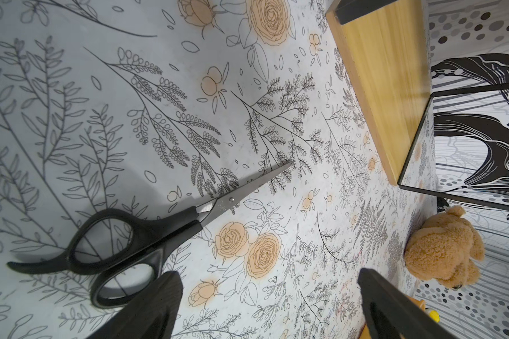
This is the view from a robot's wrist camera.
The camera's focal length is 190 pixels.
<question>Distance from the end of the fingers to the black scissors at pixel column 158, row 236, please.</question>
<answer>6.3 centimeters.</answer>
